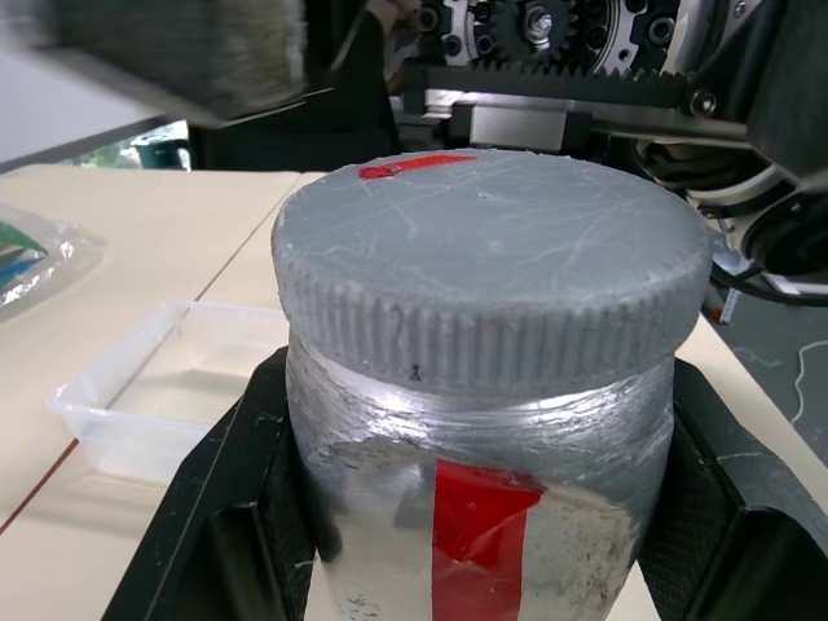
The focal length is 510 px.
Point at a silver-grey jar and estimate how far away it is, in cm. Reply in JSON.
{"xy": [480, 516], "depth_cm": 5.8}
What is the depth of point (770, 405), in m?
0.30
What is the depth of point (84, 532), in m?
0.22
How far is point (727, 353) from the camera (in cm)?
34.6
